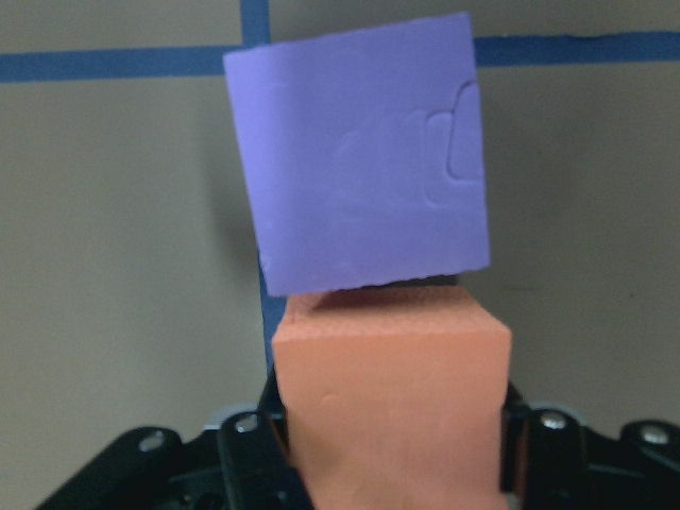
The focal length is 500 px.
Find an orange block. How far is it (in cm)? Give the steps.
Position in the image: (393, 374)
Edge pixels: (282, 398), (504, 398)
Apparent size = 504 − 282 = 222 px
Actual size ≈ 5.2 cm
Distance from the camera = focal length × actual size ÷ apparent size = 500 × 5.2 ÷ 222 = 11.7 cm
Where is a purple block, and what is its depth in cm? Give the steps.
Position in the image: (359, 122)
Edge pixels: (345, 33), (385, 283)
Apparent size = √((385 − 345)² + (283 − 33)²) = 253 px
Actual size ≈ 6.0 cm
Distance from the camera = focal length × actual size ÷ apparent size = 500 × 6.0 ÷ 253 = 11.9 cm
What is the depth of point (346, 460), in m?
0.122
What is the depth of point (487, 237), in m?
0.124
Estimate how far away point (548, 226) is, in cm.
18.3
